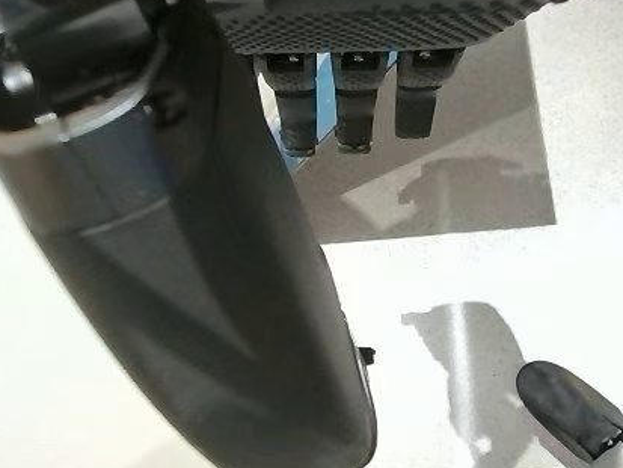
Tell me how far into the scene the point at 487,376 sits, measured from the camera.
Roughly 58.2 cm.
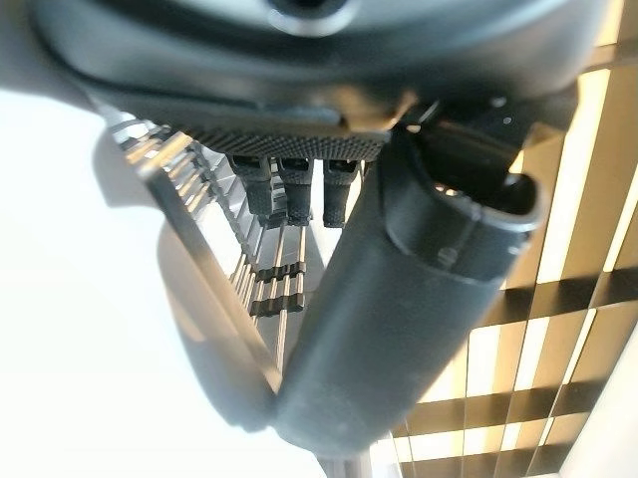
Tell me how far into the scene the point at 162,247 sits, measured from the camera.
Roughly 7.6 cm.
